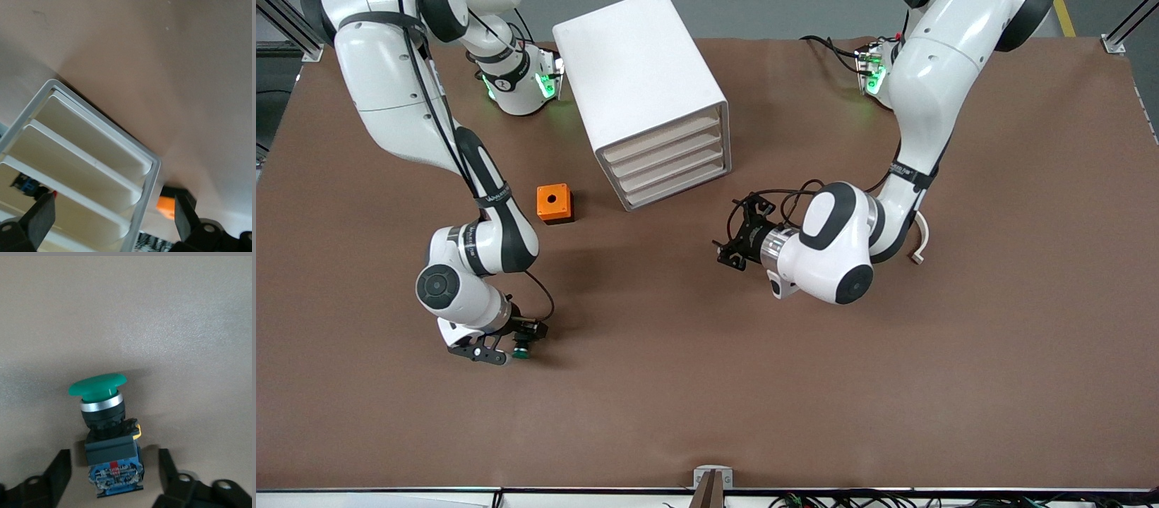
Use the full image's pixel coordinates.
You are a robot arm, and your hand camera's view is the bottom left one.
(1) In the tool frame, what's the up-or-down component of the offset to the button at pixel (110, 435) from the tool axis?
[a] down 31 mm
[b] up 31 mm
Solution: [b]
